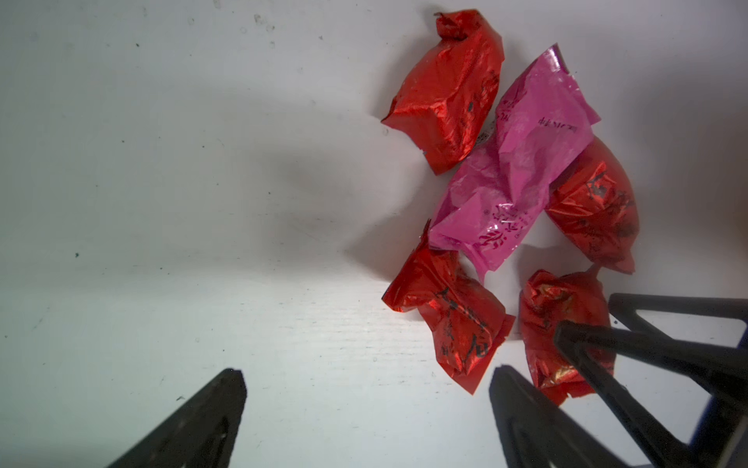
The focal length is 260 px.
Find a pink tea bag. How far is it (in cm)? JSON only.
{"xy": [494, 200], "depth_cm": 14.1}
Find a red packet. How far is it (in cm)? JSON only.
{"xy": [463, 312], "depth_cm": 13.4}
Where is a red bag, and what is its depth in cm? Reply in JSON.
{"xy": [442, 103], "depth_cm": 14.0}
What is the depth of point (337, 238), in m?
0.166
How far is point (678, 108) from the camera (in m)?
0.207
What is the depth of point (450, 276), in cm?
15.1
